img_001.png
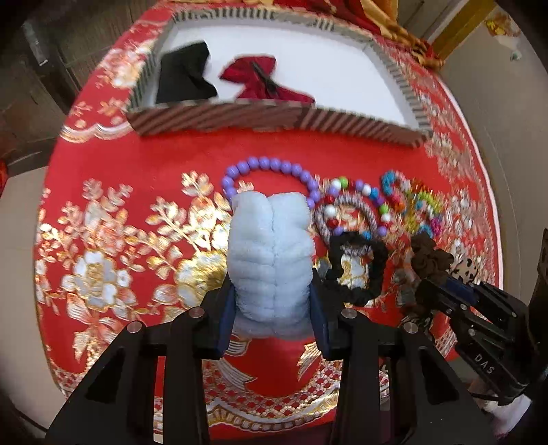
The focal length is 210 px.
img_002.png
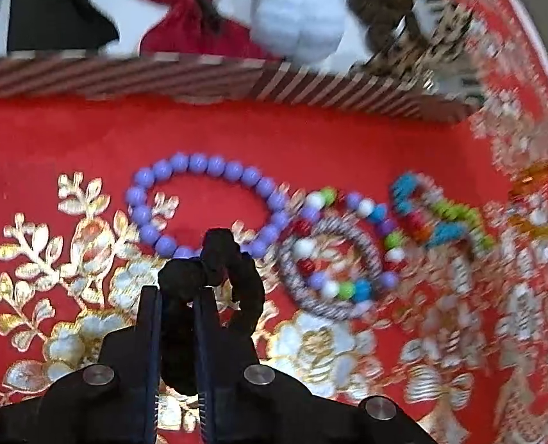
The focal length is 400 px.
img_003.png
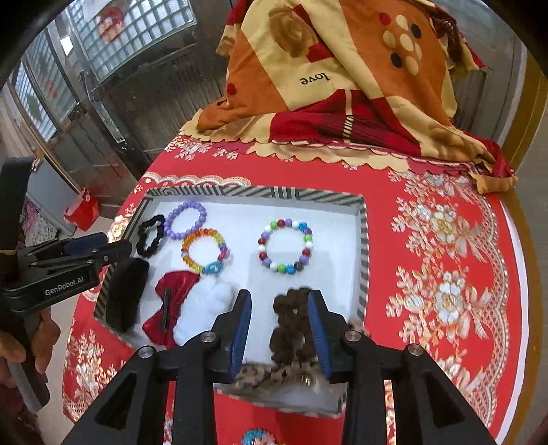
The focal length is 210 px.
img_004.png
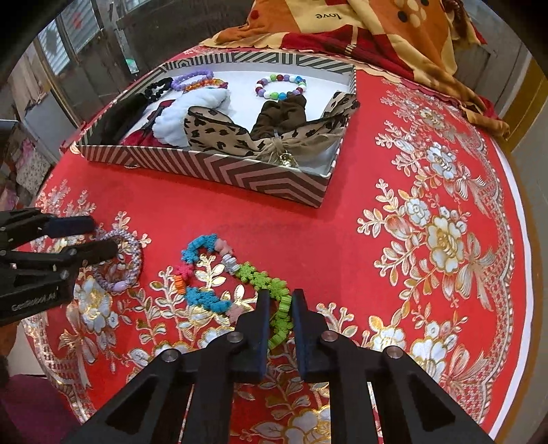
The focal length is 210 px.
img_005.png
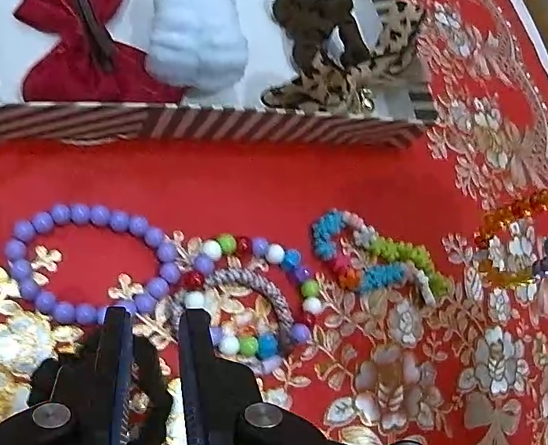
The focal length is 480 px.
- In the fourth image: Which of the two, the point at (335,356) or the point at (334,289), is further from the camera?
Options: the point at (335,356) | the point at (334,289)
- the point at (334,289)
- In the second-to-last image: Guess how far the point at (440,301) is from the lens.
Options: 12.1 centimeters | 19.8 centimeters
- 12.1 centimeters
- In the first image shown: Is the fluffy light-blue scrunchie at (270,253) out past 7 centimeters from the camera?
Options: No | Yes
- Yes
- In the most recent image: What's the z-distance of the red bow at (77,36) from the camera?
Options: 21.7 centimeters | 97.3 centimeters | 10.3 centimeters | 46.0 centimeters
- 21.7 centimeters
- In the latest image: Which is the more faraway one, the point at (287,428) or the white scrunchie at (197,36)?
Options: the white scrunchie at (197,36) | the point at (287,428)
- the white scrunchie at (197,36)
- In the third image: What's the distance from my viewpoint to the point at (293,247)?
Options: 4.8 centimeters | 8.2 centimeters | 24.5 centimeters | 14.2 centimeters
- 24.5 centimeters
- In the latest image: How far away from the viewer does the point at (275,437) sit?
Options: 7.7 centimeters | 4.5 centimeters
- 7.7 centimeters
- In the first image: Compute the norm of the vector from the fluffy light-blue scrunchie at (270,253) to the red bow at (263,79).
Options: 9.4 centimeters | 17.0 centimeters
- 17.0 centimeters
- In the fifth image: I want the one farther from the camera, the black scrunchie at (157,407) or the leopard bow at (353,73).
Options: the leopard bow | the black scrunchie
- the leopard bow
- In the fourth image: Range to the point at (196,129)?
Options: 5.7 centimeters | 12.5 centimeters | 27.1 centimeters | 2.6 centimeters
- 12.5 centimeters
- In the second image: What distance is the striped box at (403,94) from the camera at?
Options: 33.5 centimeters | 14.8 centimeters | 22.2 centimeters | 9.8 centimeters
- 22.2 centimeters
